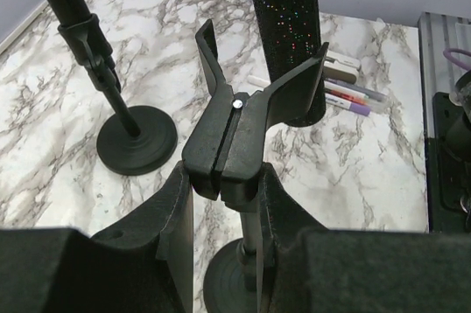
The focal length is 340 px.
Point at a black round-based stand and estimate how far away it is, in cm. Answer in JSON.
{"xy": [130, 155], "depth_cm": 46.4}
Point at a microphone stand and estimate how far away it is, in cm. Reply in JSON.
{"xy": [137, 139], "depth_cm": 47.5}
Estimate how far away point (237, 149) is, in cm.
12.1
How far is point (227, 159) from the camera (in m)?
0.119
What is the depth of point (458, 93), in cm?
41.5
